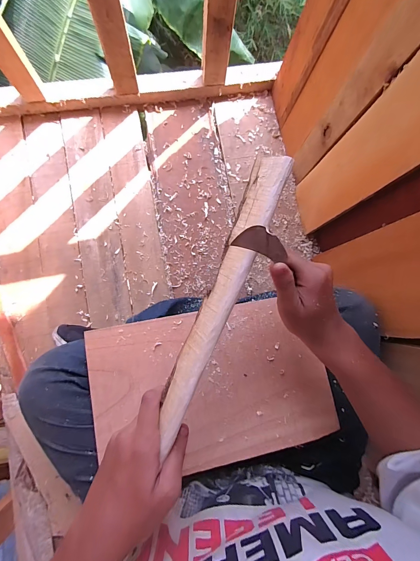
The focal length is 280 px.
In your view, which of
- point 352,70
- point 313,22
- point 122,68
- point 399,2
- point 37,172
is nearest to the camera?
point 399,2

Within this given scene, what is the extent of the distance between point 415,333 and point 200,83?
2.201 ft

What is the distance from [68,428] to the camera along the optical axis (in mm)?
391

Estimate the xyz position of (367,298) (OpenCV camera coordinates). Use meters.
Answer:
(0.262, 0.029, 0.472)

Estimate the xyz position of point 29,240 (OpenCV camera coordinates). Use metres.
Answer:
(-0.405, -0.092, 0.622)

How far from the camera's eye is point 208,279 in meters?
0.641

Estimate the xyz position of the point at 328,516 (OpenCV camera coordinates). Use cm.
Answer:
(11.6, 23.0, 28.7)

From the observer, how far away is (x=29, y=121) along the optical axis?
0.639m

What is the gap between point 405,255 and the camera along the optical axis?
392 mm

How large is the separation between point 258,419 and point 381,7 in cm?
55.7

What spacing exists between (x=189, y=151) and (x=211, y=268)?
11.41 inches

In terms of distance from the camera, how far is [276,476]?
402mm

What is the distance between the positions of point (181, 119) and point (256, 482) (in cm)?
73.2

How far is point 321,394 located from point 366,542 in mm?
180

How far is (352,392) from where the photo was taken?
32.1 centimetres

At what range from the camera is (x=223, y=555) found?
277 millimetres

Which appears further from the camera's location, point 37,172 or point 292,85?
point 37,172

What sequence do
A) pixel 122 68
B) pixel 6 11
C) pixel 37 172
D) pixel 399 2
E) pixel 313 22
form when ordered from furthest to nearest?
pixel 6 11
pixel 37 172
pixel 122 68
pixel 313 22
pixel 399 2

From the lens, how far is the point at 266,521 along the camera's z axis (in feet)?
1.016

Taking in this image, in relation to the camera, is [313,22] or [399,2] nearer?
[399,2]

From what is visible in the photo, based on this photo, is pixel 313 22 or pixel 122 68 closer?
pixel 313 22

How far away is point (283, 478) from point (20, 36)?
1659 millimetres

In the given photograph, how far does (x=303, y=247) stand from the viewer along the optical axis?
2.159 feet
